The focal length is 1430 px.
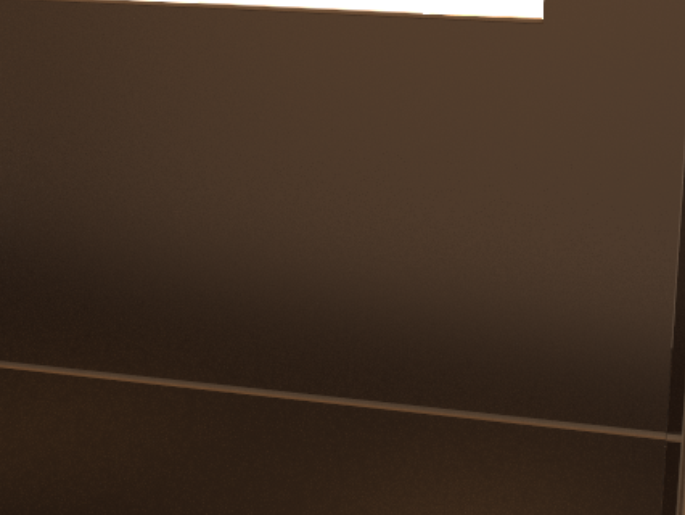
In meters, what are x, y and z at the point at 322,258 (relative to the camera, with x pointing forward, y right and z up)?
(1.86, -0.03, 0.00)

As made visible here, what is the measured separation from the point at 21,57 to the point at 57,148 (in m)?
0.13

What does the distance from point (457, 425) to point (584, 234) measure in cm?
32

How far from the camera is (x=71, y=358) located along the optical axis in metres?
2.03

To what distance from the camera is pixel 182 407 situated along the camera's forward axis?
6.55 ft

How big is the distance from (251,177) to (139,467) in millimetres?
478

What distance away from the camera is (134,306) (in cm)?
197

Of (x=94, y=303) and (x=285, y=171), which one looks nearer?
(x=285, y=171)

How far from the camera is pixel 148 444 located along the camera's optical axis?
6.67 feet

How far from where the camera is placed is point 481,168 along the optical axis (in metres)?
1.76

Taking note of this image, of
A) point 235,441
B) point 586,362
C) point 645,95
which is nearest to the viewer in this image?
point 645,95

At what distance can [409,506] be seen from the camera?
1.93 metres

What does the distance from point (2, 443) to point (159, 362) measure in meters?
0.30

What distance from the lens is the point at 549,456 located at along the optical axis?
1.85m

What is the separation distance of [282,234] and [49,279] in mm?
355

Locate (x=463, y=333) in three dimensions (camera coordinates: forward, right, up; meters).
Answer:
(1.83, 0.16, -0.10)

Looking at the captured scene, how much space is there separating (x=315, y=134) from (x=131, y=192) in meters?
0.28

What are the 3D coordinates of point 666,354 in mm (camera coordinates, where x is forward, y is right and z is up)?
(1754, 405, -121)

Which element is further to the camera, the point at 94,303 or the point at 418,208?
the point at 94,303

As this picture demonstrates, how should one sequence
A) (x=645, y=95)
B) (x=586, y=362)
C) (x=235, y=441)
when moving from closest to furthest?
(x=645, y=95), (x=586, y=362), (x=235, y=441)

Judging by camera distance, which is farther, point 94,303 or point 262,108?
point 94,303

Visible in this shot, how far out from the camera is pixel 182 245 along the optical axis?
1.92 meters

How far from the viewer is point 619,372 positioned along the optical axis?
1.78m
